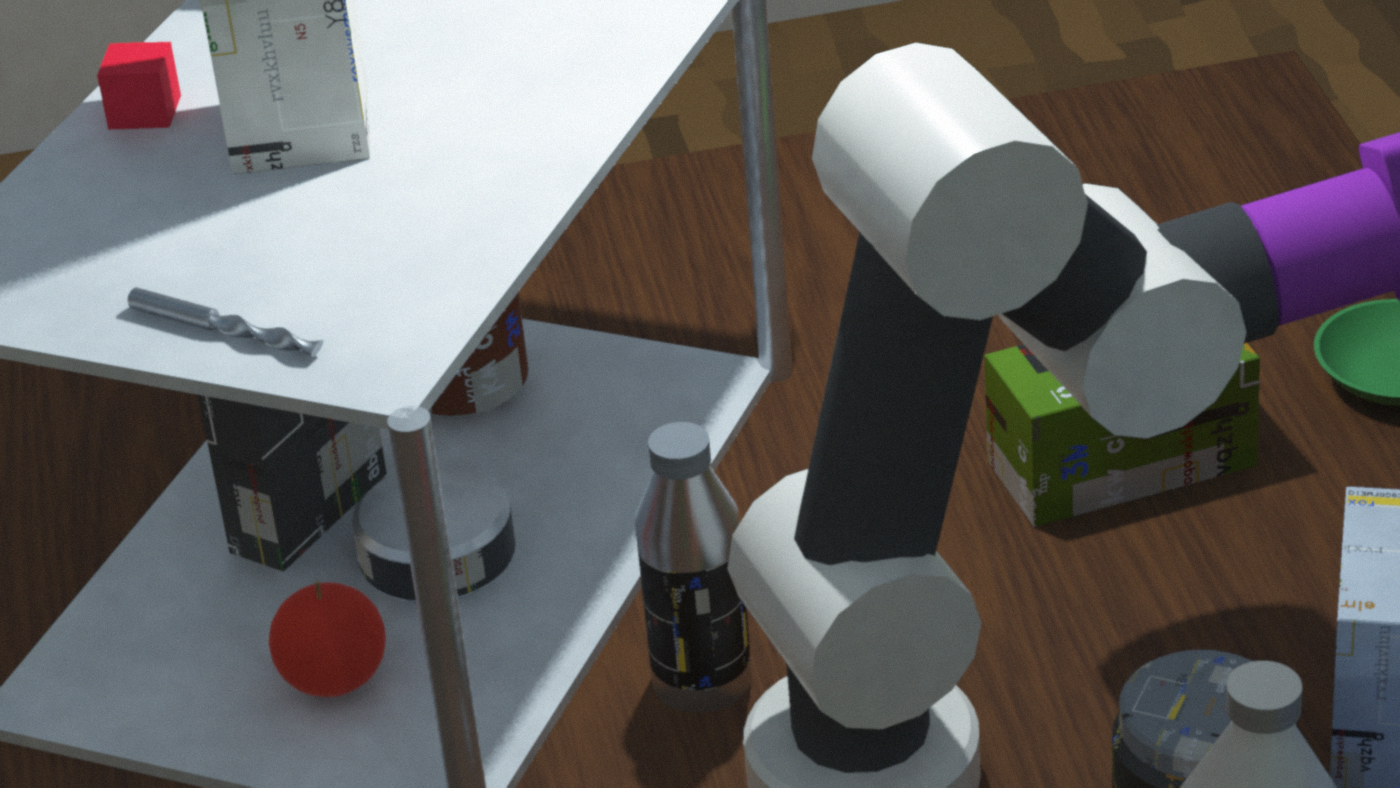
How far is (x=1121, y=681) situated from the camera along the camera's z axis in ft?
5.521

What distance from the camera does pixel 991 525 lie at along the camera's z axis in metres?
1.794

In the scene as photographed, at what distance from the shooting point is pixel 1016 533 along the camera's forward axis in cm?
178.7

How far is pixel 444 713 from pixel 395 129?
307 millimetres

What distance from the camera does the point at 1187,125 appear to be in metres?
2.111

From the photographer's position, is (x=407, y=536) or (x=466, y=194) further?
(x=466, y=194)

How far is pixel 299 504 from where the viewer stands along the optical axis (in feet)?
5.871

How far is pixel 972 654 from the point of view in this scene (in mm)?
1554

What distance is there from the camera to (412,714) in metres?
1.691

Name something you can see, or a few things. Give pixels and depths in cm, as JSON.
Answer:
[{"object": "bottle", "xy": [690, 576], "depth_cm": 163.5}]

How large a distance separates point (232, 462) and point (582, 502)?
195 mm

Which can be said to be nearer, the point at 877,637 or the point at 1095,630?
the point at 877,637

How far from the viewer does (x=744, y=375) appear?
191.1 centimetres

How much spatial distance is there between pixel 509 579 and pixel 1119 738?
411 mm

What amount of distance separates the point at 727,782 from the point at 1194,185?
0.597 m

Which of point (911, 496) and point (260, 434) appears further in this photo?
point (260, 434)

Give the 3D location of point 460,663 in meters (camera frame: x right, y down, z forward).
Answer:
(-0.111, 0.125, 1.540)

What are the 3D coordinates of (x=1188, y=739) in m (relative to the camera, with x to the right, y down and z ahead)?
(0.215, 0.152, 1.460)
